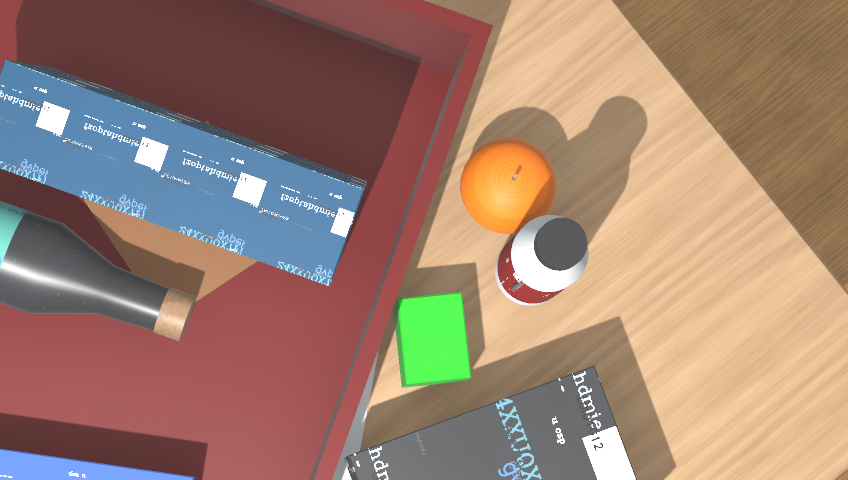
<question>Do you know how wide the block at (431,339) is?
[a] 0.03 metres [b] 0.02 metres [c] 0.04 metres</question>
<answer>c</answer>
